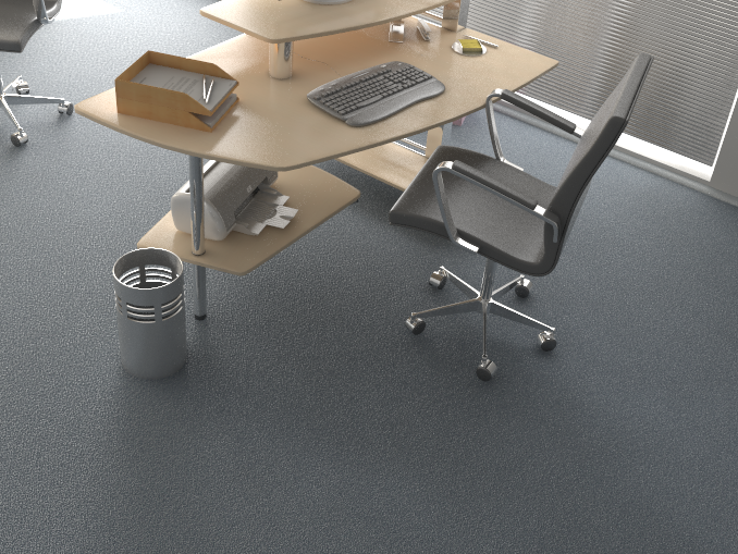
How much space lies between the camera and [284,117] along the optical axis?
10.0 ft

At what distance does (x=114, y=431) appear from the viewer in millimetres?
2952

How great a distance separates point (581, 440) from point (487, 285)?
0.62m

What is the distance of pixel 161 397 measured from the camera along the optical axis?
3075 millimetres

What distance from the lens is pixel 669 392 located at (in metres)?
3.26

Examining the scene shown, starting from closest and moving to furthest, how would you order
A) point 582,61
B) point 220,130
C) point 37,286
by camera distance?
point 220,130 → point 37,286 → point 582,61

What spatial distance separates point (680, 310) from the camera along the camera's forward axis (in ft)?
11.9

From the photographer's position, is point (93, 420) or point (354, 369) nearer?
point (93, 420)

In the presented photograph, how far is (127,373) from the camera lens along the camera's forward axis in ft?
10.3

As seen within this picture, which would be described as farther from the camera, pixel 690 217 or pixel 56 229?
pixel 690 217

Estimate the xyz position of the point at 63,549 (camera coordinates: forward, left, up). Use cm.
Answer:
(262, 80, -71)

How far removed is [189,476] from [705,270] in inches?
86.5

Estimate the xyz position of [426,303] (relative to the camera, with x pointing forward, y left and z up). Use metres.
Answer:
(3.54, -0.21, -0.09)

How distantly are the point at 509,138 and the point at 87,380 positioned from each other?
7.68 feet

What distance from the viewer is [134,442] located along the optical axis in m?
2.93

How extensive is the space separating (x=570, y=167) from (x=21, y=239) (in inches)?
81.8

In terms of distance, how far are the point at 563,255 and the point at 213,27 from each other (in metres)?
2.52

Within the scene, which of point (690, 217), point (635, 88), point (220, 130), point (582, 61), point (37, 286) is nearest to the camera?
point (635, 88)

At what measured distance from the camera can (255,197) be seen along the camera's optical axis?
347 centimetres

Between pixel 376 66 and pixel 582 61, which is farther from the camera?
pixel 582 61

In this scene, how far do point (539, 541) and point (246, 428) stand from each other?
94cm

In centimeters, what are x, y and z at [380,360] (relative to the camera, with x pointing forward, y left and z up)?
(328, -4, -28)

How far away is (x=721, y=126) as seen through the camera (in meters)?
4.20
